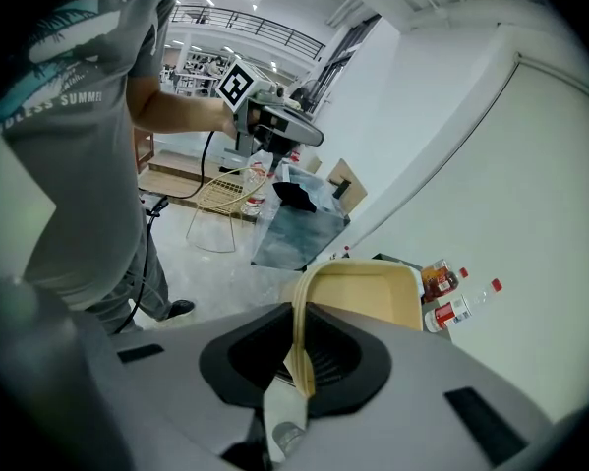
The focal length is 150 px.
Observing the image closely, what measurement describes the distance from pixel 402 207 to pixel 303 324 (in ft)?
3.672

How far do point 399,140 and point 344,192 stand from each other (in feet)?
1.808

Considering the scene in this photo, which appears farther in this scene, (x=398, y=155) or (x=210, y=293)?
(x=210, y=293)

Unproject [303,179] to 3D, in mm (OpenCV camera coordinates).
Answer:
(73, -475, 1214)

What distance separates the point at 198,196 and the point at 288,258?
3.579ft

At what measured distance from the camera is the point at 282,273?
144.4cm

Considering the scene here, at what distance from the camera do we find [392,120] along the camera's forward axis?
794mm

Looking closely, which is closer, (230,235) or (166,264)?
(166,264)

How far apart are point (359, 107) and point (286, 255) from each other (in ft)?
5.487

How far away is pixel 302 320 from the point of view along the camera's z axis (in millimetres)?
98

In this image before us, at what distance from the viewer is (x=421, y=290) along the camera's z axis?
1.058 feet

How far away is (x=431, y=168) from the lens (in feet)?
2.215

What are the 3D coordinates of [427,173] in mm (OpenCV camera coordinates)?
(833, -391, 704)

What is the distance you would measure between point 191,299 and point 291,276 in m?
0.908

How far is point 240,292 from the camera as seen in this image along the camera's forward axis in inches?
45.32

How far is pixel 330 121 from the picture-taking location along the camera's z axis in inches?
67.58

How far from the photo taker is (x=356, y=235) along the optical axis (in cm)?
114.0

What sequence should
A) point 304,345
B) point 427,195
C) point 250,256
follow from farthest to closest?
point 250,256 > point 427,195 > point 304,345

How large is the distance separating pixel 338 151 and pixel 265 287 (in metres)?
1.524

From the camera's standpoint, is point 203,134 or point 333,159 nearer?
point 333,159

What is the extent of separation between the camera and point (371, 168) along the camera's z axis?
95.5 centimetres

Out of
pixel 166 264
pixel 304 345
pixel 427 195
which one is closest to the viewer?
pixel 304 345

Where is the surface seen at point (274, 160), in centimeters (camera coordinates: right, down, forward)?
(-24.3, -90.6, 169.3)
